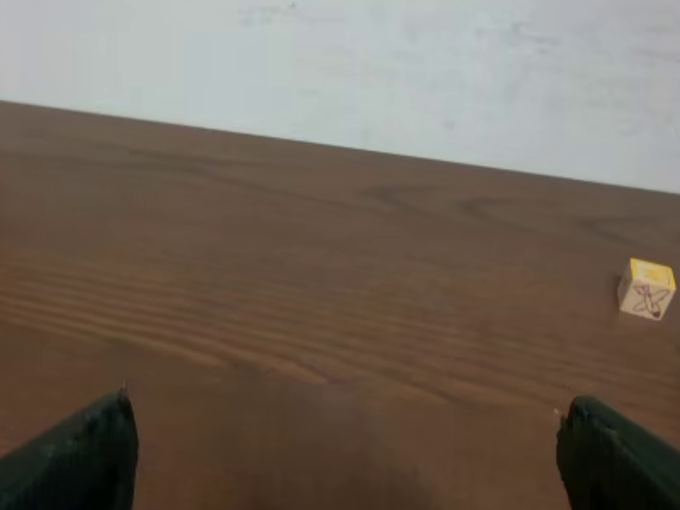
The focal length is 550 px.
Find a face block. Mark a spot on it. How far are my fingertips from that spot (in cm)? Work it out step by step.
Where the fingertips would meet: at (344, 425), depth ≈ 9.5 cm
Face block: at (648, 285), depth ≈ 39.5 cm
Ahead = object depth − fingertip depth = 39.5 − 9.5 = 30.0 cm
Right of the fingertips ≈ 21.6 cm
Down from the fingertips ≈ 0.6 cm
Distance = √(ahead² + right² + down²) = √(30.0² + 21.6² + 0.6²) = 37.0 cm
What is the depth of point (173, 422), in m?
0.29
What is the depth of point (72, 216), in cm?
46.0
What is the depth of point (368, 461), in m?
0.28
